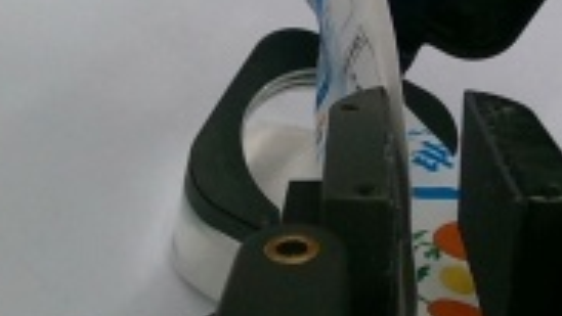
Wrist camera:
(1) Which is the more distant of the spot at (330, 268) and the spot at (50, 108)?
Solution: the spot at (50, 108)
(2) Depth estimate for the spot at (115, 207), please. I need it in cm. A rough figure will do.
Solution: 27 cm
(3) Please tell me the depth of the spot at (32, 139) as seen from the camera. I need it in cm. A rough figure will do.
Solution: 27 cm
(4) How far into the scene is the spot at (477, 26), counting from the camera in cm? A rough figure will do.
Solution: 21 cm
